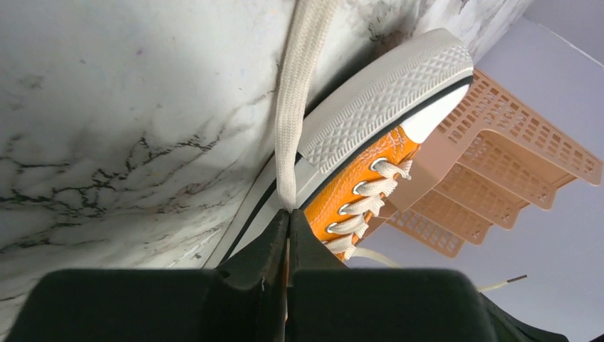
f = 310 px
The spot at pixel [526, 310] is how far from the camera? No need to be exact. about 727 millimetres
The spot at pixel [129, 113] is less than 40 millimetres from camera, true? nope
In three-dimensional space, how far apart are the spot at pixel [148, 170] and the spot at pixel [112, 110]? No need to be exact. about 27 millimetres
